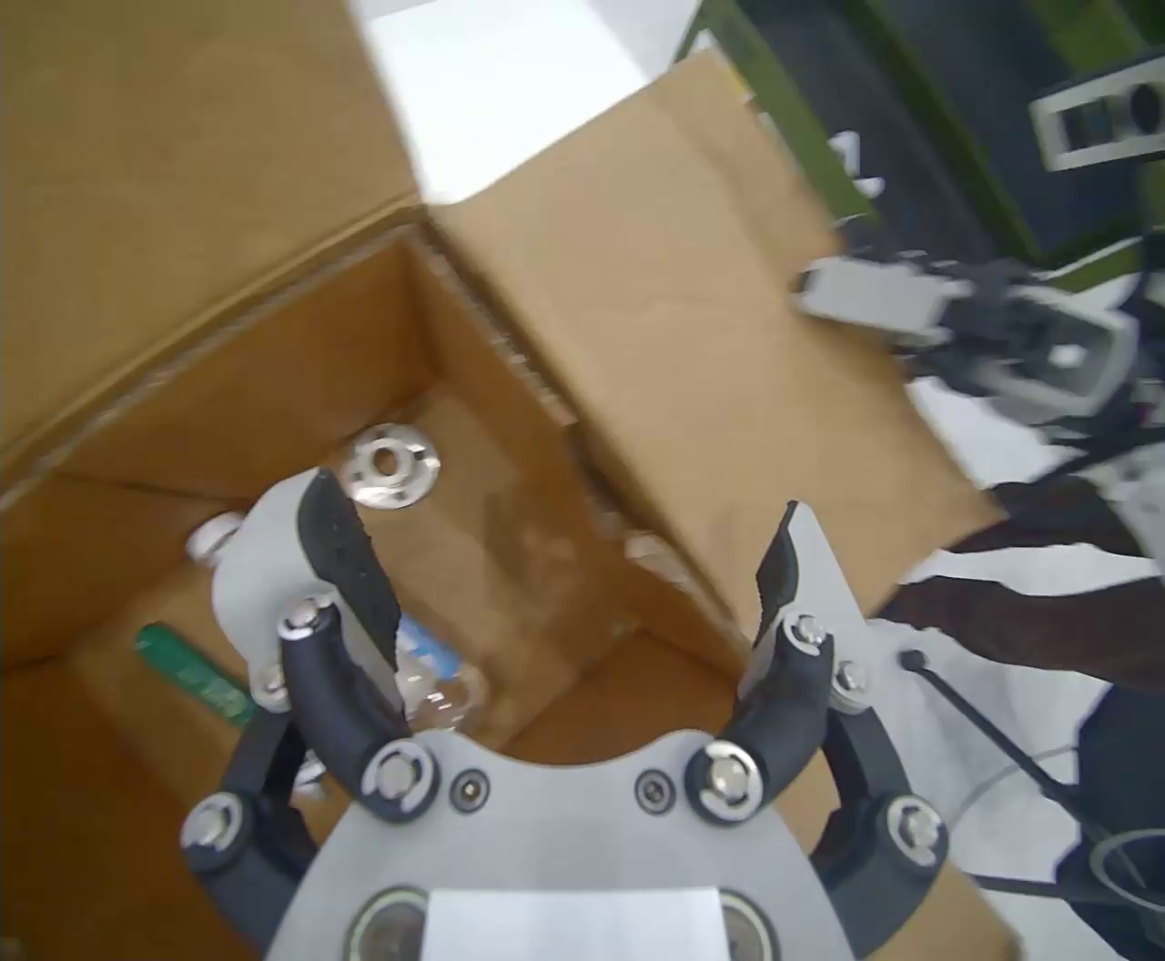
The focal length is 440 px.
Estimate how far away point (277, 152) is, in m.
0.127
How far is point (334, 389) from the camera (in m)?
0.222
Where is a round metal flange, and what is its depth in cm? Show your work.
Position in the image: (414, 475)
Opposite edges: (374, 507), (410, 426)
Size in pixels = √((410 − 374)² + (507 − 426)²) = 89 px
Actual size ≈ 5.8 cm
Distance from the camera = focal length × actual size ÷ size in pixels = 440 × 5.8 ÷ 89 = 28.7 cm
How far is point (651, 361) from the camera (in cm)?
16.8
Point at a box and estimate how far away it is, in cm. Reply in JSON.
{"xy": [232, 285], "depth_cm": 13.9}
